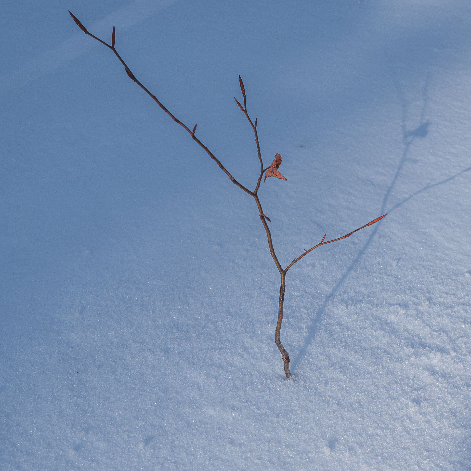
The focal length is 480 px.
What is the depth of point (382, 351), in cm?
51.3
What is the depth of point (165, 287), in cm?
57.2
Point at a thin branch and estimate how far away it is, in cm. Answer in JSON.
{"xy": [163, 107], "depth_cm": 37.0}
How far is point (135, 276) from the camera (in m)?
0.583
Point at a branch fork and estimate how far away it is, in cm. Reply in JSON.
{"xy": [255, 192], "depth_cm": 40.9}
